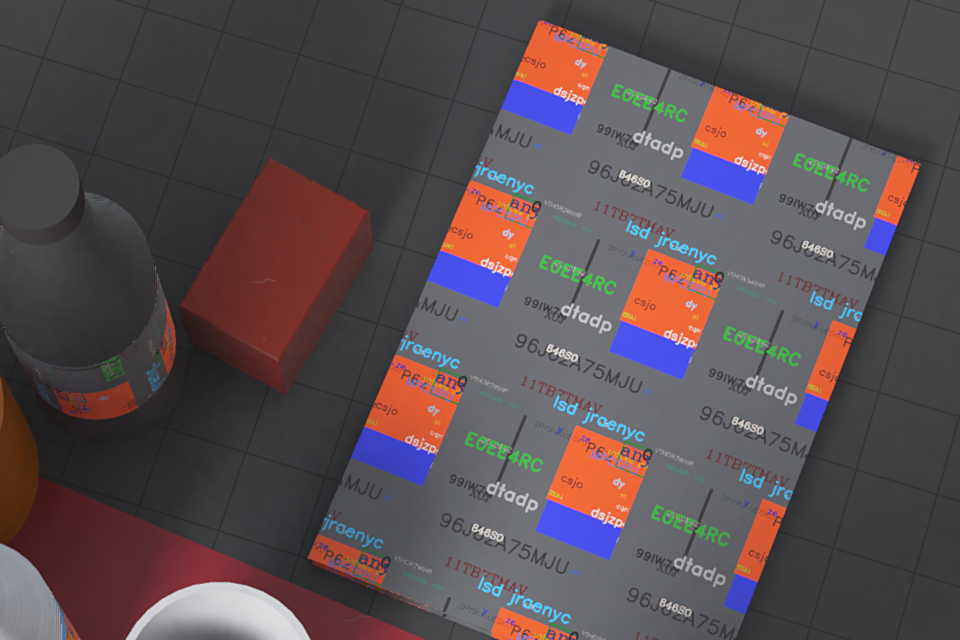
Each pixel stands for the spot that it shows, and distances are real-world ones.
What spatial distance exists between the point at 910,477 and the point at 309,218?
0.258 metres

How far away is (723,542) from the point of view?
4.182ft

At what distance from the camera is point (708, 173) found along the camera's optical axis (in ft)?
4.321

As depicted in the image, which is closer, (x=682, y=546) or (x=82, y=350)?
(x=82, y=350)

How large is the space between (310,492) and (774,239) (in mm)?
211

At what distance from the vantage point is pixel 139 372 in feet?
4.009

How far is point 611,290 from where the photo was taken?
1303mm

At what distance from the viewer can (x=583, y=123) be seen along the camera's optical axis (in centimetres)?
132.3

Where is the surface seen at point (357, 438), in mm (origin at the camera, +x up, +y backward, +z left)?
(-47, -1297, 49)

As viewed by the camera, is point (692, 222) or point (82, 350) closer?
point (82, 350)

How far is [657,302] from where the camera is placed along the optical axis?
130.2 cm

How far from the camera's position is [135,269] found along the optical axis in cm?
115.9

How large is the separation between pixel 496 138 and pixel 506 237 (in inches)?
1.66

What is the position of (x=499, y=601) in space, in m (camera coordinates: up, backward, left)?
(-0.109, -1.268, -0.008)

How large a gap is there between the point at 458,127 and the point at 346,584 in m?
0.194

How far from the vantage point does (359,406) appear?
130.0cm
